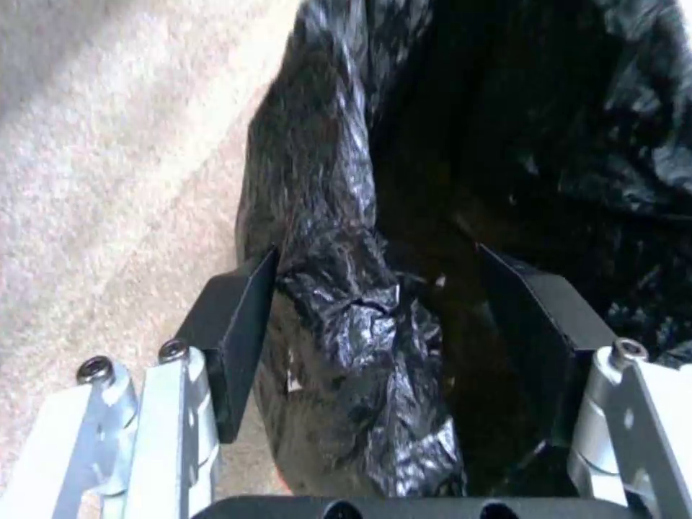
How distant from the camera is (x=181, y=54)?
371 millimetres

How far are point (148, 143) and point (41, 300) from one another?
13.6 cm

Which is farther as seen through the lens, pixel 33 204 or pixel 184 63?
pixel 184 63

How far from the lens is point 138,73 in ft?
1.155

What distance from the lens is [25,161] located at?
306 mm

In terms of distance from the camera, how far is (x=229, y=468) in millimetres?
310

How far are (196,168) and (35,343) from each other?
170 millimetres

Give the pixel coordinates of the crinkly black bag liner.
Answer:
[339, 310]

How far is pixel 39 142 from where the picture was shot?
31.2cm

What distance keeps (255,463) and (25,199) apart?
0.261m

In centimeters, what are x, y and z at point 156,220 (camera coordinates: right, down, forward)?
(-17.8, -3.0, 33.0)

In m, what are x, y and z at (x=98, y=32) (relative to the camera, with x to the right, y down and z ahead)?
(-0.245, -0.170, 0.346)

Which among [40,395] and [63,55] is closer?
[40,395]

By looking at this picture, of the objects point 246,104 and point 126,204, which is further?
point 246,104

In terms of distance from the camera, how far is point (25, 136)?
31.0 centimetres

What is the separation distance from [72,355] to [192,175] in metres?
0.154

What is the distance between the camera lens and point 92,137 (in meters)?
0.327

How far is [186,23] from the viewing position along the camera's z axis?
379mm
